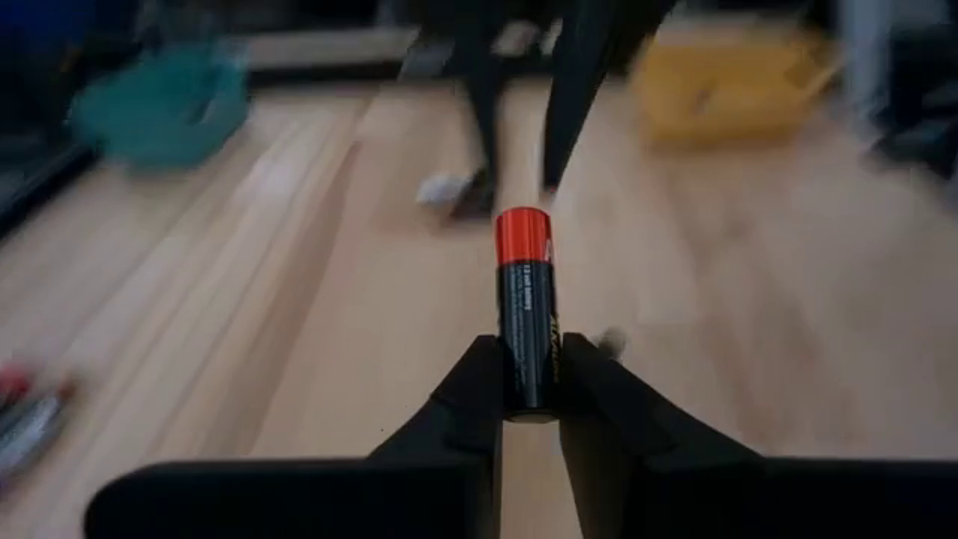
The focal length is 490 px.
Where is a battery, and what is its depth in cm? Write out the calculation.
Pixel: (524, 226)
Edge pixels: (520, 209), (535, 421)
Size in the image = sqrt((535 - 520)^2 + (421 - 209)^2) = 213 px
Actual size: about 4.9 cm
Depth = focal length * actual size / size in the image = 490 * 4.9 / 213 = 11.3 cm
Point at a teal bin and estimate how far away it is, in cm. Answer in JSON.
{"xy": [141, 126], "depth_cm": 40.9}
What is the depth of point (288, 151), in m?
0.463
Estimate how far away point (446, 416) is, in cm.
6.7
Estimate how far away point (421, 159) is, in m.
0.435
